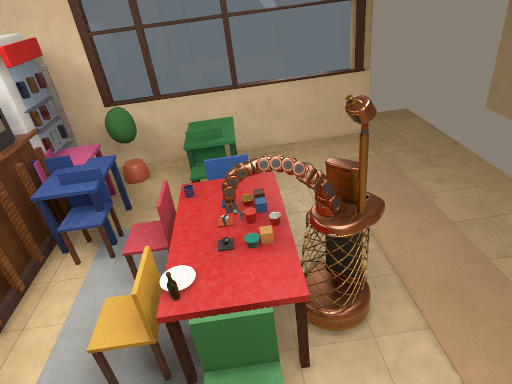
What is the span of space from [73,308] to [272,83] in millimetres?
3725

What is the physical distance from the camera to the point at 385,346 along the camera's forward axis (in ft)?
7.943

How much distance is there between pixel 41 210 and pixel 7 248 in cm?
44.8

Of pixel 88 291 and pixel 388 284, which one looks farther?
pixel 88 291

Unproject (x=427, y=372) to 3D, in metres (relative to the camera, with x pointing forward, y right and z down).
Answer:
(2.236, 1.088, 1.145)

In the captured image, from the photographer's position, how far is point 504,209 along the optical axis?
3.534m

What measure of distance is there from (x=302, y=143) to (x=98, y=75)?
10.044 ft

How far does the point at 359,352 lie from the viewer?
2.406 m

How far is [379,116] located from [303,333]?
15.849 feet

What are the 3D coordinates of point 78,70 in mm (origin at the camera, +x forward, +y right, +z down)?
(4756, -2395, -1639)

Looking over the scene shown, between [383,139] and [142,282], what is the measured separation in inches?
169.63

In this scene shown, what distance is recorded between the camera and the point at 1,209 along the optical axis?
333.5 cm

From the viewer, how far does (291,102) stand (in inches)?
206.14

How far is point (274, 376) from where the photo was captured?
186.3 cm

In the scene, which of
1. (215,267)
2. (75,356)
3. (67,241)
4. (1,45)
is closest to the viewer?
(215,267)

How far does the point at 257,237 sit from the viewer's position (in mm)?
2326

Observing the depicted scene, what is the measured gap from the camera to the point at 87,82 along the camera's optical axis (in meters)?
4.843

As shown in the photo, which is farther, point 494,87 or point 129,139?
point 494,87

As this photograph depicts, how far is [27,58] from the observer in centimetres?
384.3

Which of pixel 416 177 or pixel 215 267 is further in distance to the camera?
pixel 416 177

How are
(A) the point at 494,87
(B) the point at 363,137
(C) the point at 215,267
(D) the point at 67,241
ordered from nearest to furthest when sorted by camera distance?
(B) the point at 363,137, (C) the point at 215,267, (D) the point at 67,241, (A) the point at 494,87

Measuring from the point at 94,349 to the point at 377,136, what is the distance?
4670 millimetres

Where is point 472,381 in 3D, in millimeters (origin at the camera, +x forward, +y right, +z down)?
(2140, 1315, 1151)
